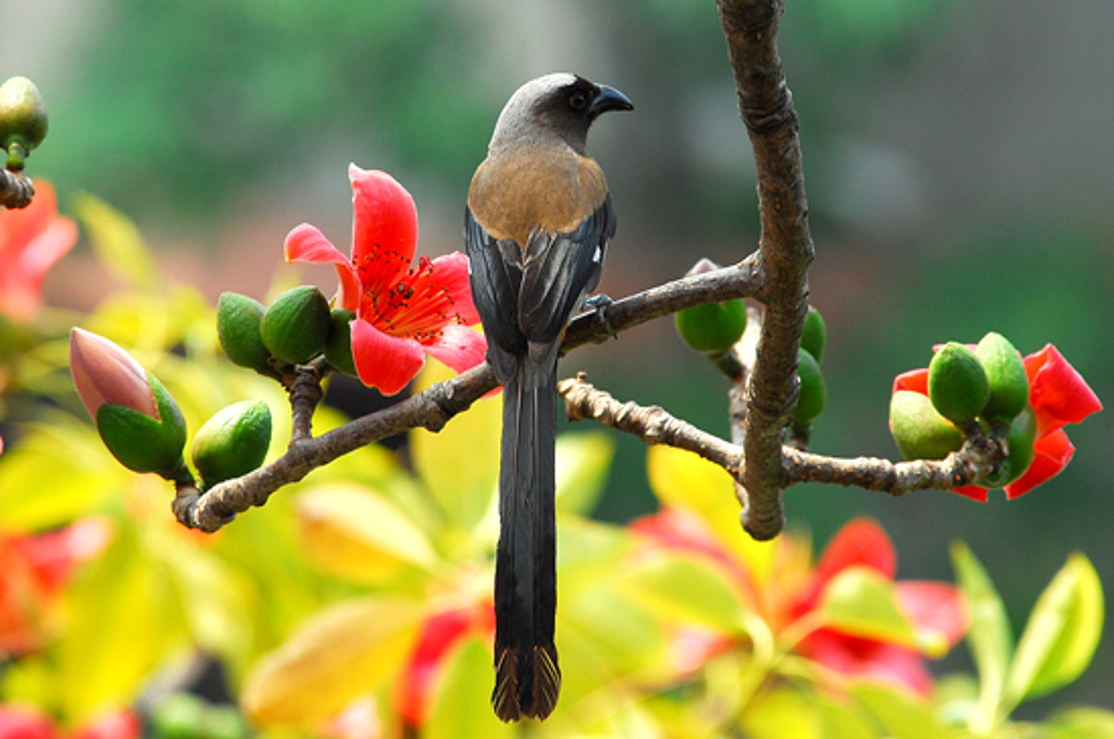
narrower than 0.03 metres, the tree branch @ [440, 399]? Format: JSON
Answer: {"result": true}
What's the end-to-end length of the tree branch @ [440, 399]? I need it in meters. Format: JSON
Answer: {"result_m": 0.323}
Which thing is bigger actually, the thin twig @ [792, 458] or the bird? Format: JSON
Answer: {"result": "bird"}
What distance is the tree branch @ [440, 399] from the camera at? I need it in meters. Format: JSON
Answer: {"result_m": 0.809}
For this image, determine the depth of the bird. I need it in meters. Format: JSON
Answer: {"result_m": 0.880}
